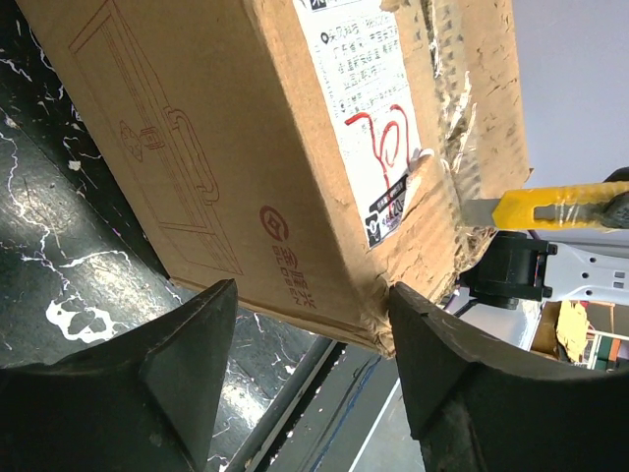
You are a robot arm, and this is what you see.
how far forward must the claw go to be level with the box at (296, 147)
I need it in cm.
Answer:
1.4 centimetres.
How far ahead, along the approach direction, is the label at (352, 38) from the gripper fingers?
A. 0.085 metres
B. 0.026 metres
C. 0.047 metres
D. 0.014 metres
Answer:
C.
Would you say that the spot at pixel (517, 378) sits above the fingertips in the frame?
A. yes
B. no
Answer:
B.
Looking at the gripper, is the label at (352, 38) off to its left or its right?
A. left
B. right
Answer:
B.
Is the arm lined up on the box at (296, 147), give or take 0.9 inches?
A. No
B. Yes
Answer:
A.
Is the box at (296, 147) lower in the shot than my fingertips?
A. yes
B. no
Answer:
B.
